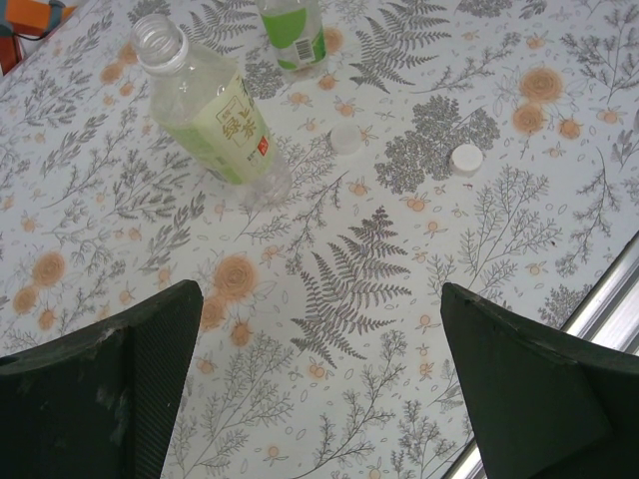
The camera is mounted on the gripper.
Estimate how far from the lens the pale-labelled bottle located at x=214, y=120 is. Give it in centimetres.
25.7 centimetres

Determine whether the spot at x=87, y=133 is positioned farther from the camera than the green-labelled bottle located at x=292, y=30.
yep

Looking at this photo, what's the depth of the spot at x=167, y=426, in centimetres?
11.0 centimetres

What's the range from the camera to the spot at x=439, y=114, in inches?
15.9 inches

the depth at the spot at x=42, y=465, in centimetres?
6.5 centimetres

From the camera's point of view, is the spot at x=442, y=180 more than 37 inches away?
nope

